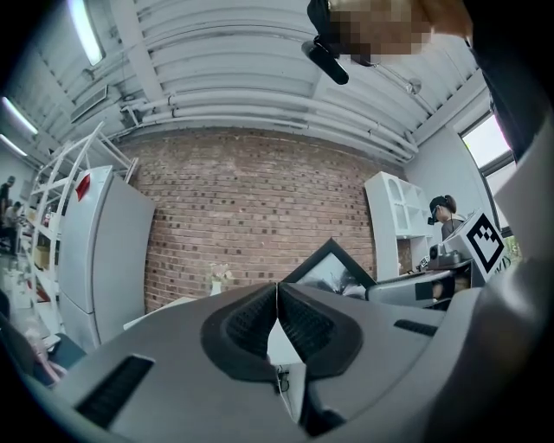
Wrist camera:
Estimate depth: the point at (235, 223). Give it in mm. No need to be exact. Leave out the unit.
1078
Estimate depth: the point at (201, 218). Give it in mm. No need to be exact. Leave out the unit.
1038
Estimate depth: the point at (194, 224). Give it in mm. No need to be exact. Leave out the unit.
1013
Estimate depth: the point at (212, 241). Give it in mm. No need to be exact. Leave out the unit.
1006
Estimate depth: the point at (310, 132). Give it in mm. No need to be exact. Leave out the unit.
1522
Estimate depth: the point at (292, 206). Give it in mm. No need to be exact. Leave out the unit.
1211
